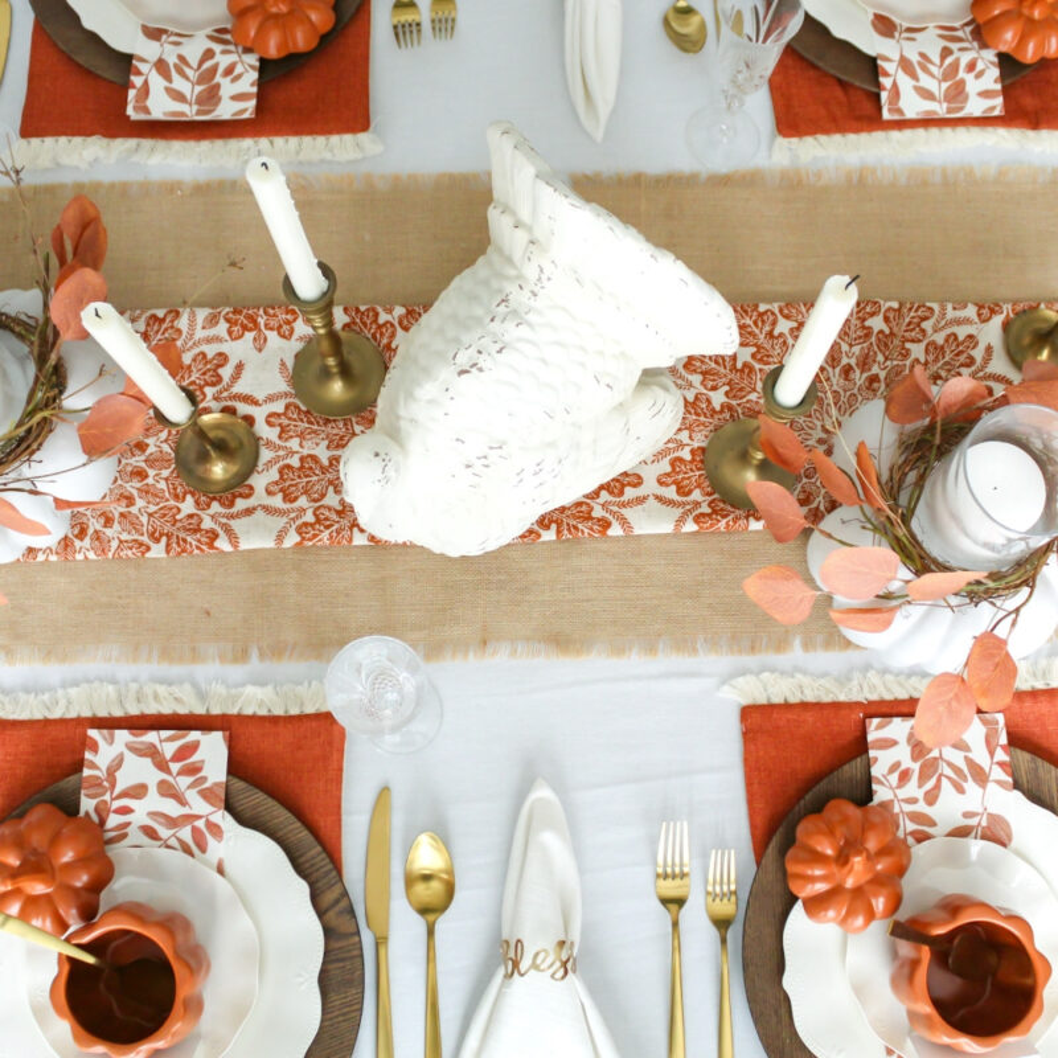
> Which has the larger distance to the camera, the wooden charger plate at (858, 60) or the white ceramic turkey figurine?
That would be the wooden charger plate.
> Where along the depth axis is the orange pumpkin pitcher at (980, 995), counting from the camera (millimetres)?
The camera is 988 millimeters from the orange pumpkin pitcher at (980, 995).
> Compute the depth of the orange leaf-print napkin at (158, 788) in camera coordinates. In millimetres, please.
The depth is 1049 millimeters.
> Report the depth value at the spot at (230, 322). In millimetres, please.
Maybe 1144 millimeters.
